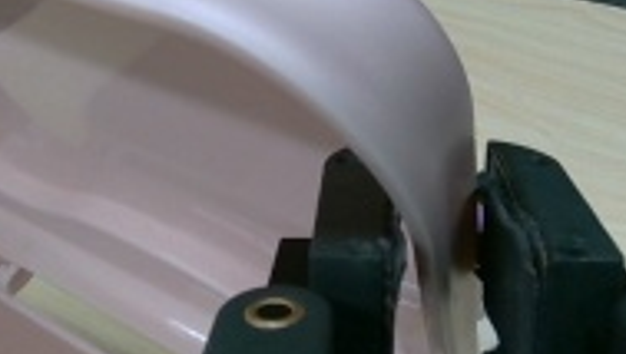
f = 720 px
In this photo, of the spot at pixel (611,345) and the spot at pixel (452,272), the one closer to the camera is the spot at pixel (611,345).
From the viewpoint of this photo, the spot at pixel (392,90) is eight centimetres away.
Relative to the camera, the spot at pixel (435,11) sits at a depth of forty-nine centimetres.
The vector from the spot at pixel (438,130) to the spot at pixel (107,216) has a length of seventeen centimetres.
